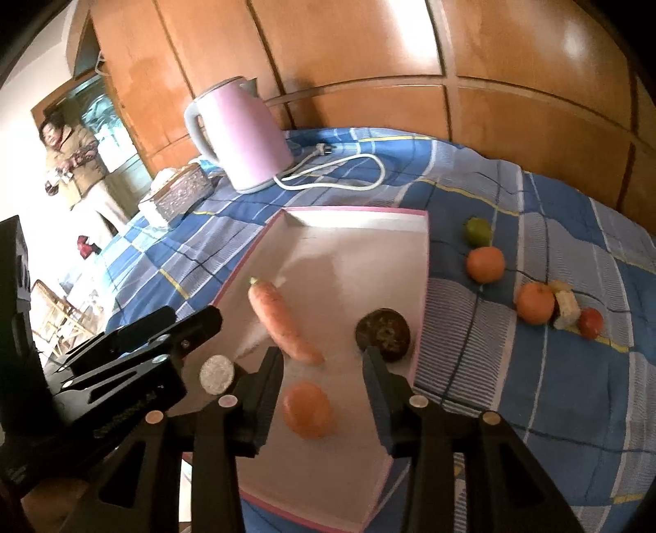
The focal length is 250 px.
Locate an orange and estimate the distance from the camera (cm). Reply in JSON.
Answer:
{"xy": [308, 409], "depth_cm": 14.3}

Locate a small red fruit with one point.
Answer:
(591,323)

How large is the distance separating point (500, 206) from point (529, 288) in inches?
6.47

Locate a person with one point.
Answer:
(78, 168)

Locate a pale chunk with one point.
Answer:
[567,306]

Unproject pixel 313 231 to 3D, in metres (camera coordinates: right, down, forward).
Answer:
(-0.012, -0.069, 0.318)

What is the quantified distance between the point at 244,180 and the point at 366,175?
0.243 m

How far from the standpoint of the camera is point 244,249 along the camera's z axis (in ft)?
1.111

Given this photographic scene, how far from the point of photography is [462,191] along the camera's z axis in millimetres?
292

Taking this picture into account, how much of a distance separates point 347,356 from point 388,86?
0.475 metres

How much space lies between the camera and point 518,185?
0.269 metres

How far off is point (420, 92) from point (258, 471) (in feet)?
1.880

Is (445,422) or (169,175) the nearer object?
(445,422)

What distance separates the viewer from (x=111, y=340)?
5.03 inches

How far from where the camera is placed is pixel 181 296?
0.305 metres

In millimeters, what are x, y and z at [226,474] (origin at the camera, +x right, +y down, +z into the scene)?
(-24, 46, 46)

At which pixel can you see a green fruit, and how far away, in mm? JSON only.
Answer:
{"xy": [478, 232], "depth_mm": 230}

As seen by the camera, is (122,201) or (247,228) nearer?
(247,228)

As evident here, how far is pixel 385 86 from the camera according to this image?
0.358 meters

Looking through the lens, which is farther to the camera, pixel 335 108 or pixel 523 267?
pixel 335 108

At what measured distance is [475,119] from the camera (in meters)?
0.314

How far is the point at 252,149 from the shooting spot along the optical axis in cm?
41.7
